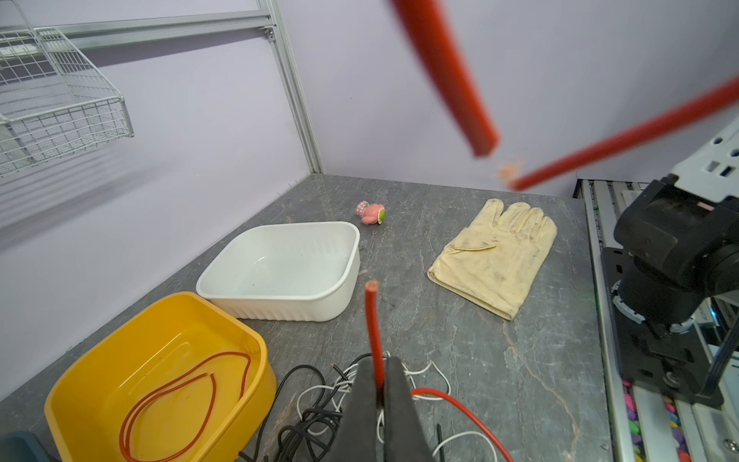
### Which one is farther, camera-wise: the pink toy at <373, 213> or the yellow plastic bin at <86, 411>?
the pink toy

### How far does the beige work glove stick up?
16 millimeters

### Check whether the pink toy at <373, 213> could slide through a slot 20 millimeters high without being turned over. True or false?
false

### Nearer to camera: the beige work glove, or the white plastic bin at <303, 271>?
the beige work glove

